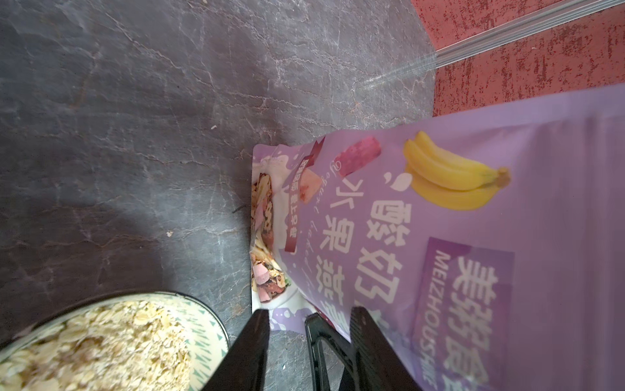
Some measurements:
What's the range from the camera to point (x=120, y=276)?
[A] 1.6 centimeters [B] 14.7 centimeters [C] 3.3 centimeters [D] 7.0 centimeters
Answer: [B] 14.7 centimeters
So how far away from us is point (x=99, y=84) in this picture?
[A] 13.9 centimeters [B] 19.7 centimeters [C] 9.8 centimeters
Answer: [A] 13.9 centimeters
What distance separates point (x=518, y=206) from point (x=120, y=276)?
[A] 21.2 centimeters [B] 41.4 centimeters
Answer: [A] 21.2 centimeters
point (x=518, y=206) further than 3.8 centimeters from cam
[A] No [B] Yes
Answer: [B] Yes
